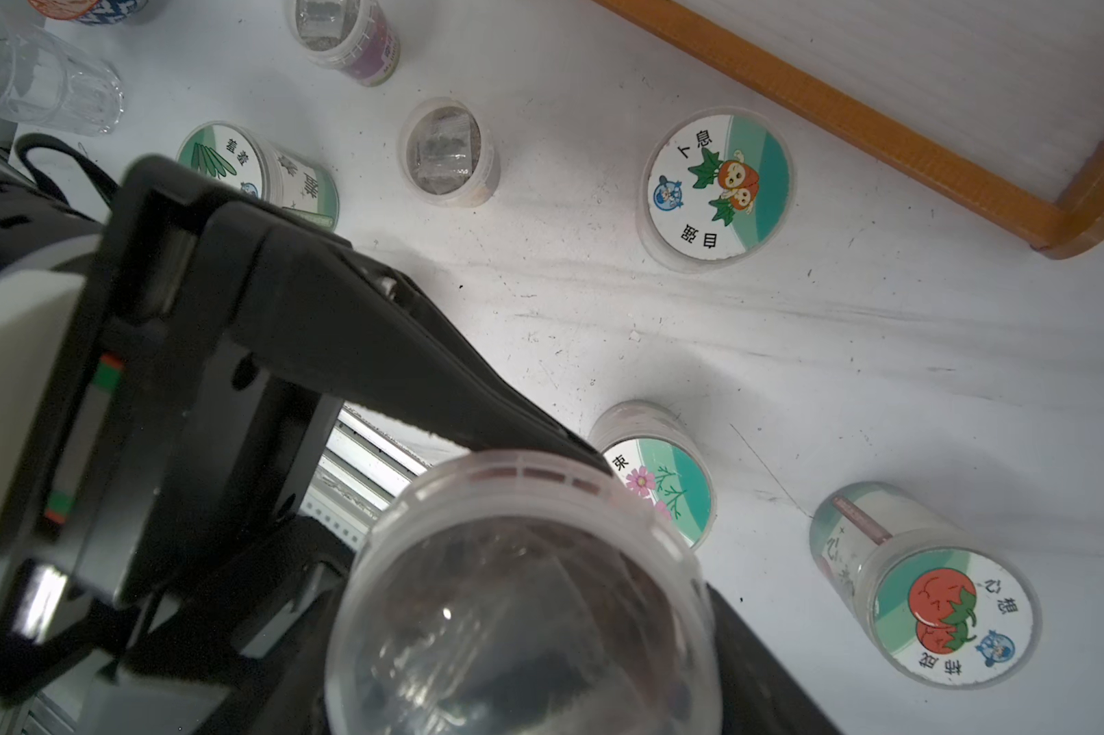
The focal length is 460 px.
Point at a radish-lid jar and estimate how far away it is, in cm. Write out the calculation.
Pixel: (718, 187)
Opposite edges: (661, 141), (765, 245)
Span in the image = √((765 − 661)² + (245 − 141)²) = 147 px
True span ≈ 8.1 cm
Distance from the camera = focal length × true span / span in the image = 460 × 8.1 / 147 = 25.3 cm
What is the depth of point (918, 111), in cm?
30.5
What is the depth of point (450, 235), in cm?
38.5
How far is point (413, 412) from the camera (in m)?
0.081
